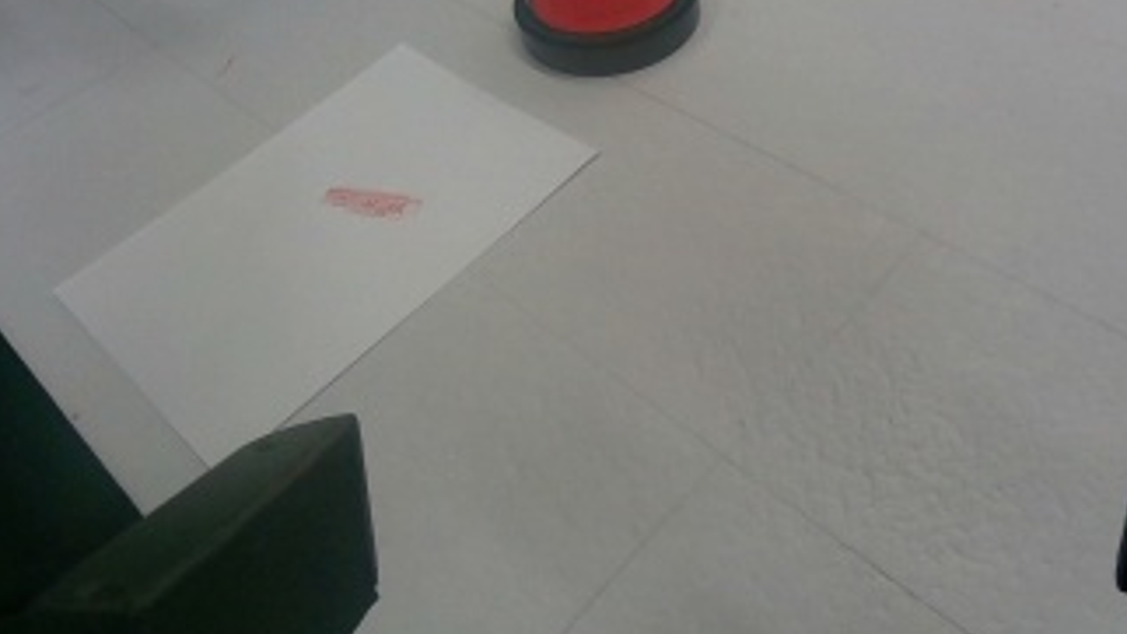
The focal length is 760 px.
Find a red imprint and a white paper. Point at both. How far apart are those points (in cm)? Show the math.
Red imprint: at (372, 204), depth: about 24.9 cm
White paper: at (257, 288), depth: about 23.4 cm
Gap across the image: about 4.2 cm
Depth gap = 24.9 - 23.4 = 1.5 cm
Straight-line distance = sqrt(gap across the image^2 + depth gap^2) = sqrt(4.2^2 + 1.5^2) = 4.5 cm
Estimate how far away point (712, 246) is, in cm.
22.6
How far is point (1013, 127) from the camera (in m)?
0.24
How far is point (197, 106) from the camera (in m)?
0.28
